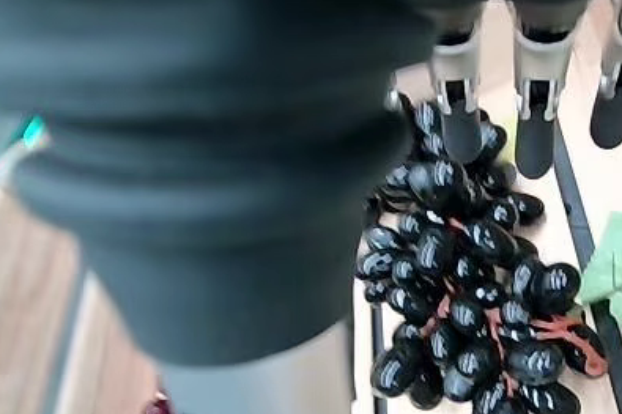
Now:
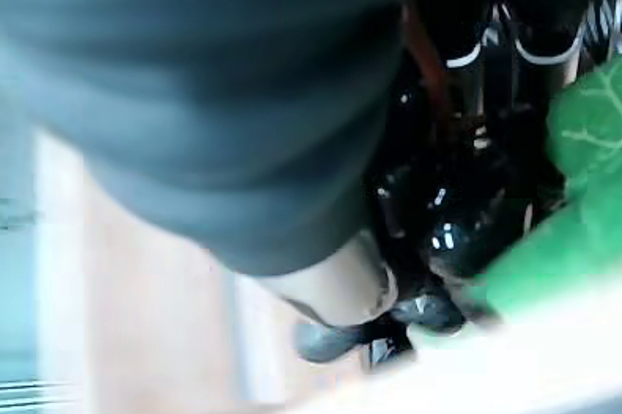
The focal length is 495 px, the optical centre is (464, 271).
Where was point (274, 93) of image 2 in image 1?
on the gripper
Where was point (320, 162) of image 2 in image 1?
on the gripper
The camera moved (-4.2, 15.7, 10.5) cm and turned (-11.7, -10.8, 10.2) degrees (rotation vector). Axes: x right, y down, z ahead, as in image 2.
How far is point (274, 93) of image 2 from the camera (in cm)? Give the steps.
Match in image 1: it moves with the camera, so can't triangulate
Depth: about 5.6 cm
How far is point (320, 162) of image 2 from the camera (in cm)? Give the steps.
Match in image 1: it moves with the camera, so can't triangulate
Depth: about 6.8 cm
